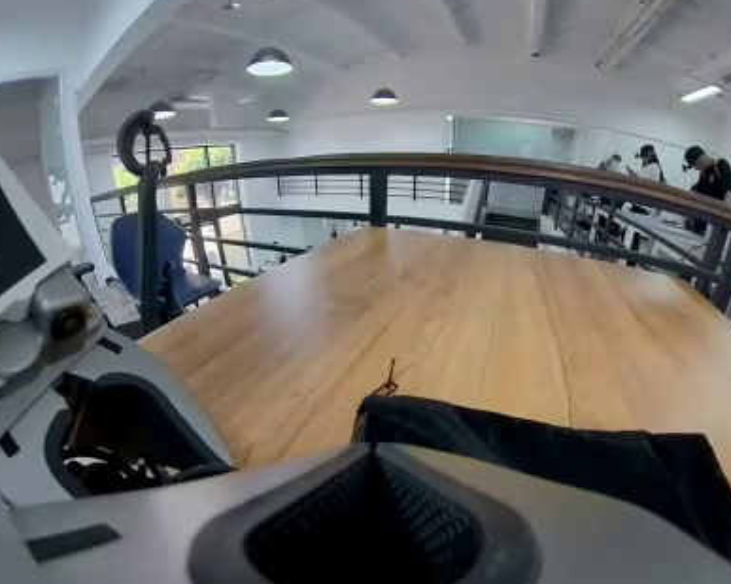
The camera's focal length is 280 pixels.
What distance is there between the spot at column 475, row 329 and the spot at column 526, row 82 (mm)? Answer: 6483 mm.
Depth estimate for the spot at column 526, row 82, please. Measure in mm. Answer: 4359 mm.
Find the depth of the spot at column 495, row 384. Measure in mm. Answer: 265 mm.
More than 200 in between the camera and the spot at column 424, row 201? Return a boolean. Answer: True
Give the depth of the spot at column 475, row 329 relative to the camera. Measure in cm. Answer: 35.9 cm.
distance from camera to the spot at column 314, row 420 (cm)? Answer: 23.4 cm.
